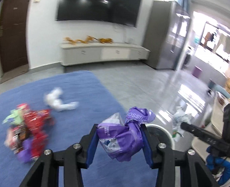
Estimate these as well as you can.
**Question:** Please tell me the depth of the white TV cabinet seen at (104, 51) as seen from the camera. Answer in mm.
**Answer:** Depth: 1627 mm.

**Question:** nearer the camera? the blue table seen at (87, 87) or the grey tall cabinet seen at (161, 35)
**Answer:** The blue table, I think.

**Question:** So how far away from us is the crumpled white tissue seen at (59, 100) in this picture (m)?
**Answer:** That's 0.294 m.

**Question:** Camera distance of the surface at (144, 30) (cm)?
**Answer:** Around 204.7 cm.

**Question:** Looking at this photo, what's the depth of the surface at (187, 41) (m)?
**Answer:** Close to 2.052 m.

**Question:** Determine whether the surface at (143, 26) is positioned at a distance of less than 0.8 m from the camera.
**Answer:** no

